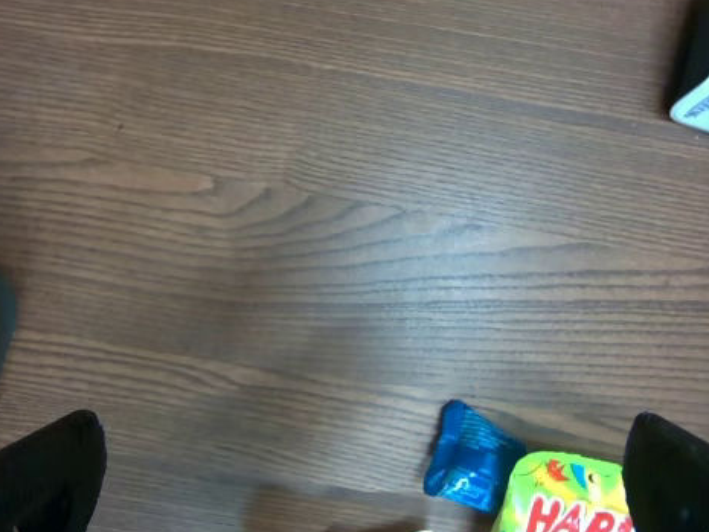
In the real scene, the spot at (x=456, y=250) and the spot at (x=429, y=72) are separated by 12.8 cm, point to point.
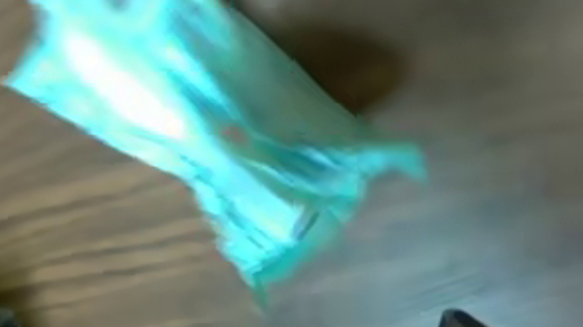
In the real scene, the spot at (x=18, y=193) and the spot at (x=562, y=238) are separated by 19.7 cm, point to point.
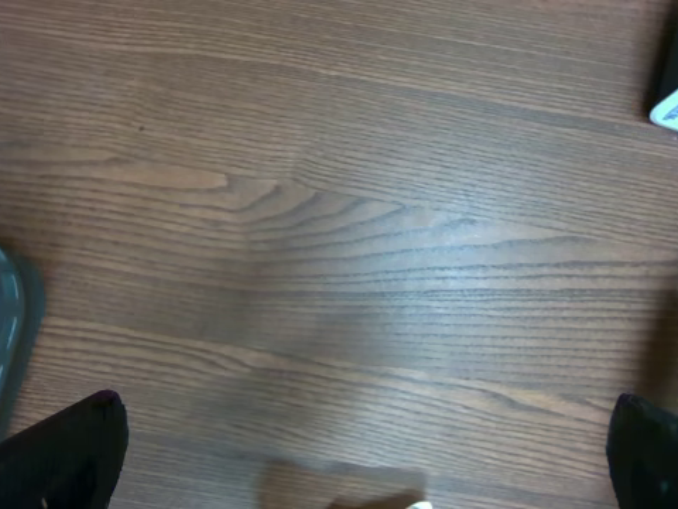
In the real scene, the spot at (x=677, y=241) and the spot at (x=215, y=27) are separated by 39.3 cm, point to point.
